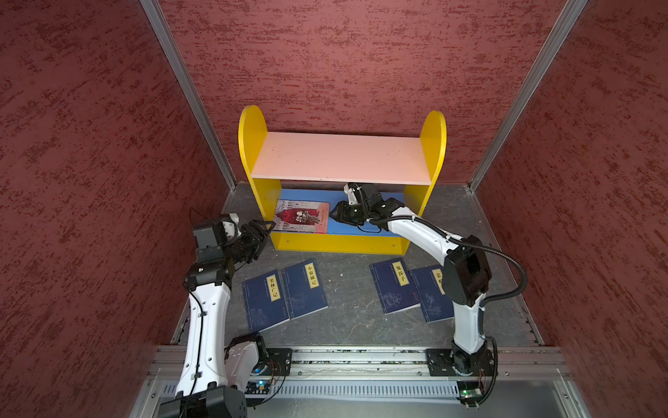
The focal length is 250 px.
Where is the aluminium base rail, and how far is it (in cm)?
(532, 365), 76.9 cm
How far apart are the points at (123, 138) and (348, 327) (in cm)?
83.5
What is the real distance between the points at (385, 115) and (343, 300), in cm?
70.8
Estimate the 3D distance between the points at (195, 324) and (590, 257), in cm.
96.6
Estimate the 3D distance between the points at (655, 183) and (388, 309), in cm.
72.4
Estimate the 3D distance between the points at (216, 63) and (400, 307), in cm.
102.5
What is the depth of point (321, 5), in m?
0.716
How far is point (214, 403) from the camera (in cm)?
37.1
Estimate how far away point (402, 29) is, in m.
0.758
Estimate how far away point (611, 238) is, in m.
0.631
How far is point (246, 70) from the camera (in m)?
0.857
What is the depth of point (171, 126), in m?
0.829
